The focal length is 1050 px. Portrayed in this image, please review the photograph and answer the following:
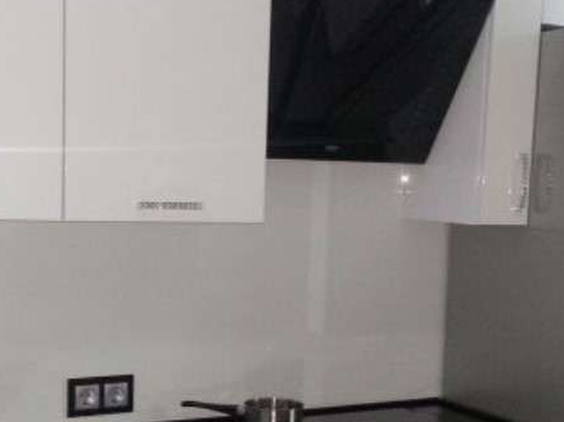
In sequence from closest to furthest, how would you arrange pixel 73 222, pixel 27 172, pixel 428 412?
1. pixel 27 172
2. pixel 73 222
3. pixel 428 412

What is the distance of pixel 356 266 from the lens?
2.84 metres

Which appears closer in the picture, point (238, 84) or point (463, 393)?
point (238, 84)

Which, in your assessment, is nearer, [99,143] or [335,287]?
[99,143]

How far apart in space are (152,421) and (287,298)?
476mm

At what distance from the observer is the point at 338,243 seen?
2.80 meters

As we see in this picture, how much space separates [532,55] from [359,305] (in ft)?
2.57

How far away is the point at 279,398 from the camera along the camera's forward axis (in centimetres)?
268

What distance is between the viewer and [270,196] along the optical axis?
2.69m

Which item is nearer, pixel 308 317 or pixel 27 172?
pixel 27 172

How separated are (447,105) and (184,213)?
2.70ft

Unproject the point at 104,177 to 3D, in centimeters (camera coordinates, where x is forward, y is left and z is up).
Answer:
(211, 35, 7)

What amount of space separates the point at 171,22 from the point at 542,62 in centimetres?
97

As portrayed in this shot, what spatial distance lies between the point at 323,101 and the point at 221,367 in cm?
71

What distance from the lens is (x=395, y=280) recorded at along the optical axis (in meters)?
2.90

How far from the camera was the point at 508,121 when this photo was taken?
2585 millimetres

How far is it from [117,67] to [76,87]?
0.10 meters

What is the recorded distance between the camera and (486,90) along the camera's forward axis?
8.38ft

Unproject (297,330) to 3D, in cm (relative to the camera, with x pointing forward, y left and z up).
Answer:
(275, -4, -31)

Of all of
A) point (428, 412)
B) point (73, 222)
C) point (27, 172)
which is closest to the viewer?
point (27, 172)

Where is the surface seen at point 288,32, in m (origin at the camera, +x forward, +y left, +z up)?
(2.36, -0.01, 0.39)

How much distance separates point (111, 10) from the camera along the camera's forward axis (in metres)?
2.10

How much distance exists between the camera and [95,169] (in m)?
2.10
